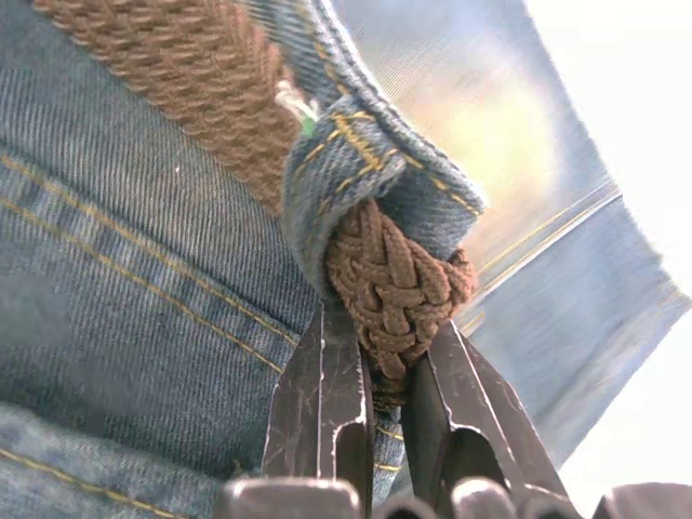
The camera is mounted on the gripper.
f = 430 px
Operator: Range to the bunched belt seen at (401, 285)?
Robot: ~6.9 cm.
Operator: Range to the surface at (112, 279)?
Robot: ~9.3 cm.
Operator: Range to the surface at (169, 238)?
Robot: ~9.6 cm.
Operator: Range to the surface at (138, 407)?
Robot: ~9.1 cm.
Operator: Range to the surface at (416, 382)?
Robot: ~7.0 cm.
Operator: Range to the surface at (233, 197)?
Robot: ~10.3 cm.
